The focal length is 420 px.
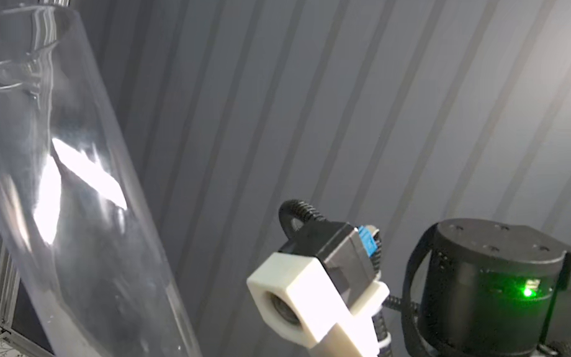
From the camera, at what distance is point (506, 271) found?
22.0 cm

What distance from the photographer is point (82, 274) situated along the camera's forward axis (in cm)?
11.2

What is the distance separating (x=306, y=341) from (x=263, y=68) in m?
0.508

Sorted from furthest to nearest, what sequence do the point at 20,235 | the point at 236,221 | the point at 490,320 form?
the point at 236,221 → the point at 490,320 → the point at 20,235

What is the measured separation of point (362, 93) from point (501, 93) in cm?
16.7

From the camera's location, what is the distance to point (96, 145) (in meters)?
0.114

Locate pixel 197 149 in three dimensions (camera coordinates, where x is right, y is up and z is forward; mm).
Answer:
(-144, 41, 662)

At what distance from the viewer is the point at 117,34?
666 millimetres

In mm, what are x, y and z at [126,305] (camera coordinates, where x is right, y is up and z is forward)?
(-48, -36, 118)

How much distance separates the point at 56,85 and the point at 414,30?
1.828ft

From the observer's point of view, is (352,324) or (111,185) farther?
(352,324)

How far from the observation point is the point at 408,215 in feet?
2.028

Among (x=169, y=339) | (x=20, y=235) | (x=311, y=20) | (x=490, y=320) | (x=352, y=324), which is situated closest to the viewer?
(x=20, y=235)

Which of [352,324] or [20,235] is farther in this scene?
[352,324]

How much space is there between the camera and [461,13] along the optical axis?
58.4cm

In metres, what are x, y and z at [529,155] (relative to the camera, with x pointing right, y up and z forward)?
(0.301, 0.024, 0.588)

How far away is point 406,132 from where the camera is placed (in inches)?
23.94

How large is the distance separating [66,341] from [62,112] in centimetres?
6.3

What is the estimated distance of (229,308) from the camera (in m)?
0.680

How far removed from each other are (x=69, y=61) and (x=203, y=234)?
0.583 metres

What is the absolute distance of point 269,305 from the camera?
0.184 meters

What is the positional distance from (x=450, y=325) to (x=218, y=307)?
512 mm

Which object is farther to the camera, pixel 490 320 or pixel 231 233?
pixel 231 233
